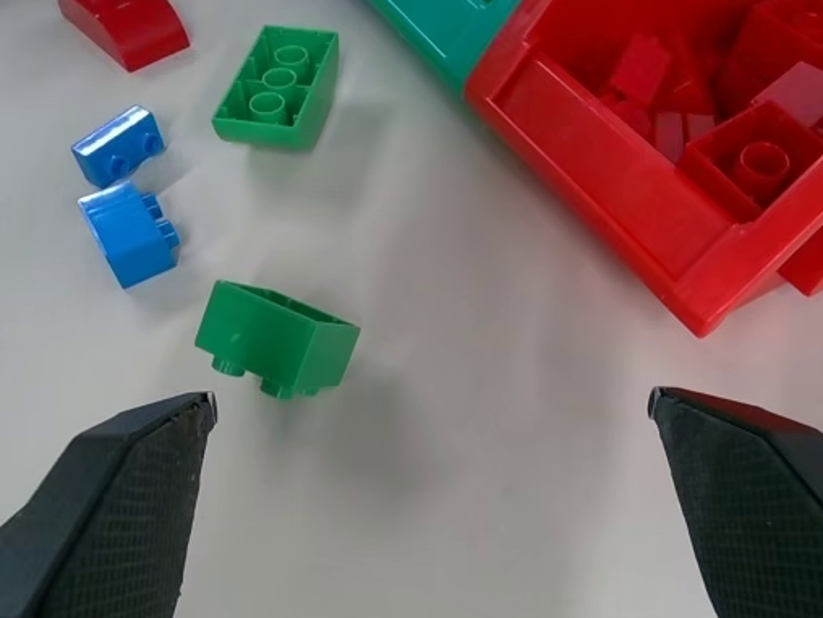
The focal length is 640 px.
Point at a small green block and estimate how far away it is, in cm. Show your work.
Pixel: (279, 338)
Edge pixels: (203, 316), (344, 372)
Size in pixels = √((344 − 203)² + (372 − 316)²) = 152 px
Real size ≈ 4.2 cm
Distance = focal length × real size ÷ size in pixels = 640 × 4.2 ÷ 152 = 17.7 cm
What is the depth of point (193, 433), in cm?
9.4
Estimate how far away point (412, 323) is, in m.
0.21
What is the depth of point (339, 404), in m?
0.19
